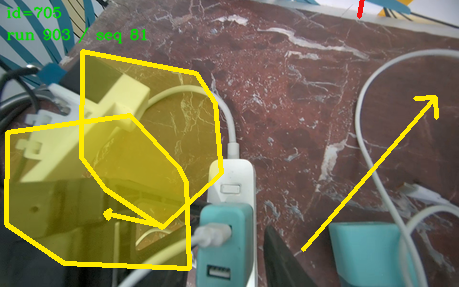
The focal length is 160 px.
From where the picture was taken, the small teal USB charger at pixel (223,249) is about 0.088 m away.
